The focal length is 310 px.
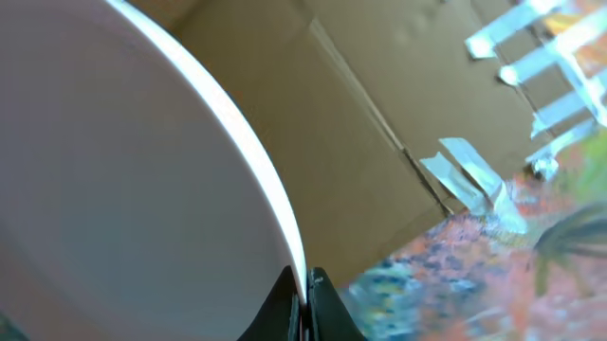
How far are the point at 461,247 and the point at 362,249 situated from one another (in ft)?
0.832

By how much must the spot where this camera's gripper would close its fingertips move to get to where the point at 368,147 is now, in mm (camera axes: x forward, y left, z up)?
(670, -160, 94)

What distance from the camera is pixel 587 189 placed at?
0.745 metres

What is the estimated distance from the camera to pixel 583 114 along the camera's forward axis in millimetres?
719

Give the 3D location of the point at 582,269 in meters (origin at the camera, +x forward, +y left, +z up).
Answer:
(0.766, -0.699, -0.247)

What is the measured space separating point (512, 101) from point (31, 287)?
886 millimetres

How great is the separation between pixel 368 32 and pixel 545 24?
1.309 ft

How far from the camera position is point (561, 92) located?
71.6 centimetres

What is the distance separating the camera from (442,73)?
0.733 metres

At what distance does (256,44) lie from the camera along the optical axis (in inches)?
30.25

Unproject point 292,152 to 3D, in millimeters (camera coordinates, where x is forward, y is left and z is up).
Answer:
(783, 29, 49)

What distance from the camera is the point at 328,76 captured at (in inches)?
29.84

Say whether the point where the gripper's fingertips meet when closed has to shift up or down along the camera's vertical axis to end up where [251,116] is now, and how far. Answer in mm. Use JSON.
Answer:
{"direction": "up", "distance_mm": 175}

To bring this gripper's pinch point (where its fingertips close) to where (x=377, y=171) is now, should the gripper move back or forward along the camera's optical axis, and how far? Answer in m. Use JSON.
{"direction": "forward", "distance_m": 0.678}

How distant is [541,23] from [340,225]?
664 mm

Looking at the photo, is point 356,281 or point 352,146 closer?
point 352,146

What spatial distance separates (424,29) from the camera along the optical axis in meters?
0.728

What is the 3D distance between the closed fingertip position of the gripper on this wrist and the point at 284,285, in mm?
19

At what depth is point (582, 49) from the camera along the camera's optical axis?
69.7cm

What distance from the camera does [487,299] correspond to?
80.2 cm

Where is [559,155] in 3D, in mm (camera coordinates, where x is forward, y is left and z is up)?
(740, -619, 38)

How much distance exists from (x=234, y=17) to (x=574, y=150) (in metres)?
0.891

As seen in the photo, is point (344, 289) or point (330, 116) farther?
point (344, 289)

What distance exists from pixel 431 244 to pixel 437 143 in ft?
0.860

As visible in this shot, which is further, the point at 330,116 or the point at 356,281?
the point at 356,281
